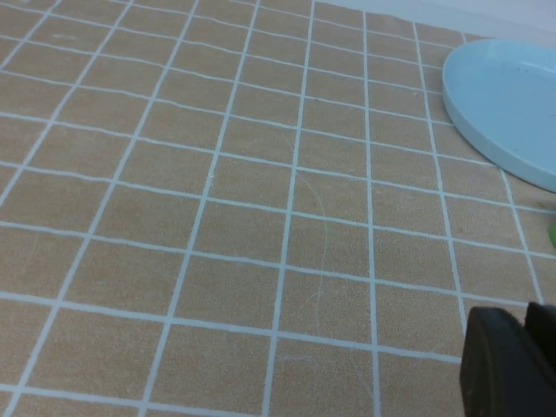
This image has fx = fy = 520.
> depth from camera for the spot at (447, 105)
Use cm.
About 38.7cm.
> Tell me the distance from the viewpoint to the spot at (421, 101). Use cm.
About 40.3cm.
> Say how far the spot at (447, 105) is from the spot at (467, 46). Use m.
About 0.085m.
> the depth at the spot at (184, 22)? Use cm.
About 42.5cm.
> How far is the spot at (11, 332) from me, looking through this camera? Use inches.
About 9.0in.
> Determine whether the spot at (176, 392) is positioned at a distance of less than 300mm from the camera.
Yes.
